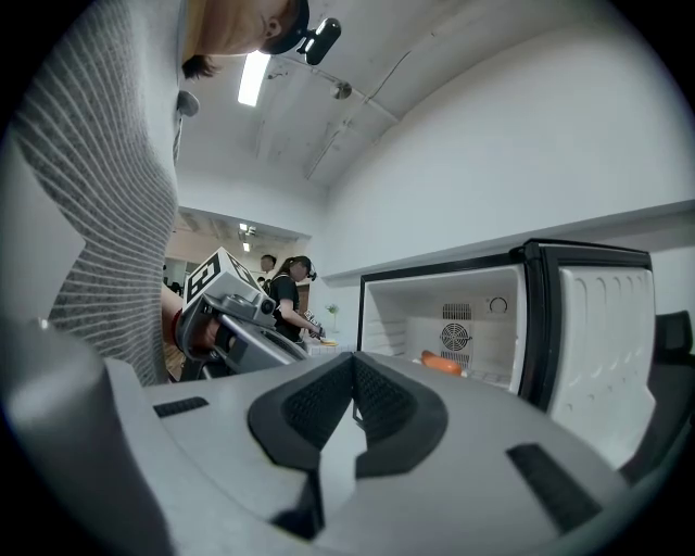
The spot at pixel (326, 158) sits 6.8 feet from the camera.
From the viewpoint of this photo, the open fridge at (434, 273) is 1.0 feet away.
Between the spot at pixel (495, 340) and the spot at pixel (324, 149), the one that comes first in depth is the spot at pixel (495, 340).
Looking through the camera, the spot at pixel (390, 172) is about 4.5 feet away.
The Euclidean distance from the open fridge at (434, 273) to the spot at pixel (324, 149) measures 7.9 feet.
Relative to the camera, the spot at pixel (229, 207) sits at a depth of 6.1 feet.
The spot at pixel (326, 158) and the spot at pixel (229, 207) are 5.0 feet apart.
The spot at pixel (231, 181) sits 6.1 feet from the camera.
